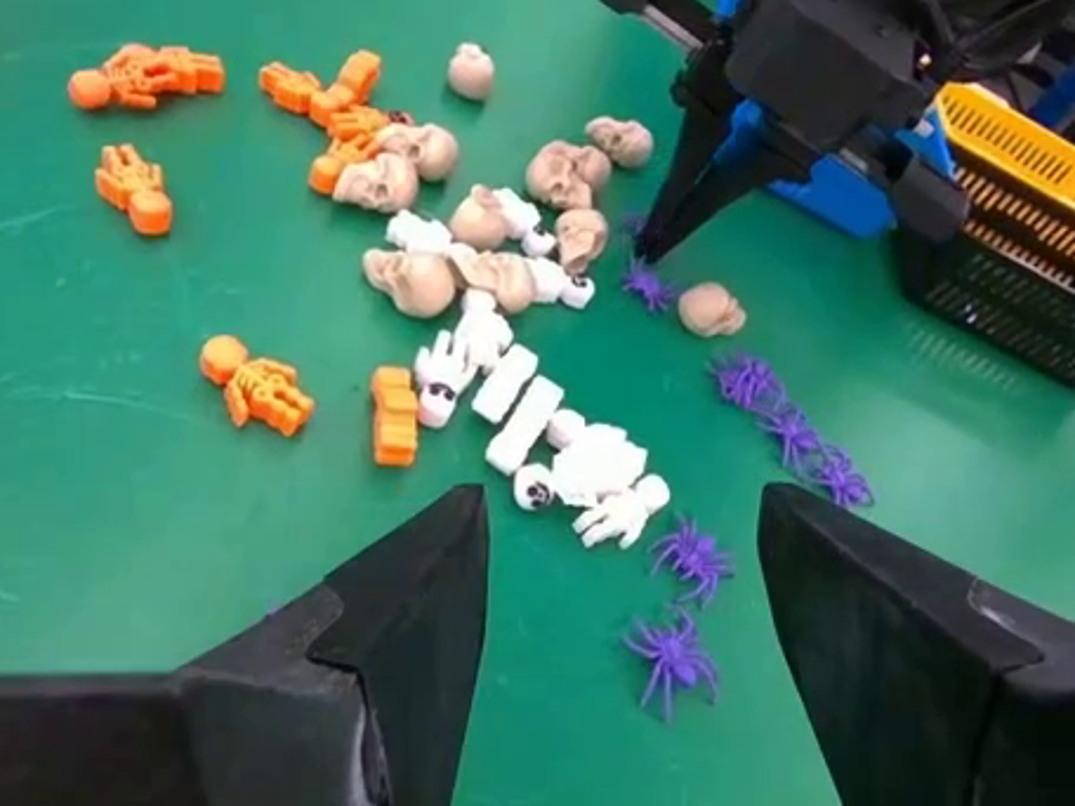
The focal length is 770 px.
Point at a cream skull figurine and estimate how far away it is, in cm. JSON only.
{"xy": [423, 144], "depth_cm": 28.9}
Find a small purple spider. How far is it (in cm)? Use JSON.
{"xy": [670, 649], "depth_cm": 22.4}
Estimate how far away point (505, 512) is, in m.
0.23
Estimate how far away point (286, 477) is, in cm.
20.8
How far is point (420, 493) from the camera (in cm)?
22.3
